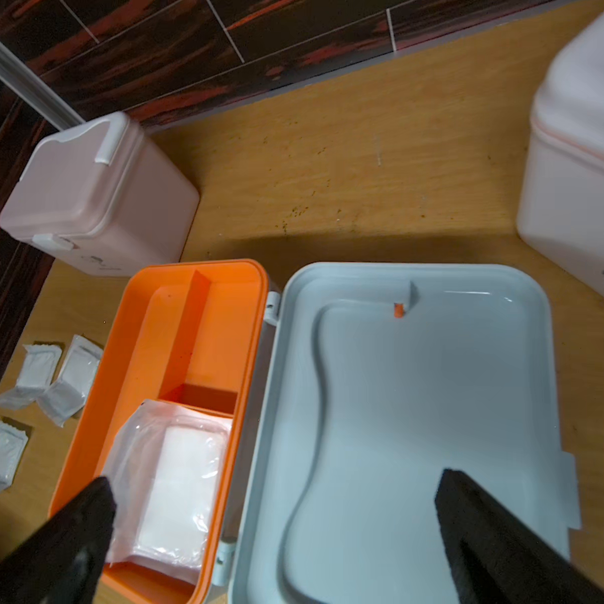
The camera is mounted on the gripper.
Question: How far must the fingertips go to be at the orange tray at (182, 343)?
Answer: 20.1cm.

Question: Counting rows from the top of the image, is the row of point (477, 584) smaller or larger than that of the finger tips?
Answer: Larger.

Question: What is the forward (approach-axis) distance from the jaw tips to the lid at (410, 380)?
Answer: 11.1cm.

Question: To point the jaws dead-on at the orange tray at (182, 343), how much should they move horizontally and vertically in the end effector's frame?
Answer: Left by 7.5cm, then down by 6.8cm.

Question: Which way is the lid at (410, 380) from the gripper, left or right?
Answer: Right.

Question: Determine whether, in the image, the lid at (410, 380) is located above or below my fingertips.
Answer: Above.

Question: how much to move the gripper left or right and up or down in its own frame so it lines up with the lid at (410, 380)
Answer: Right by 8.8cm, then down by 5.3cm.

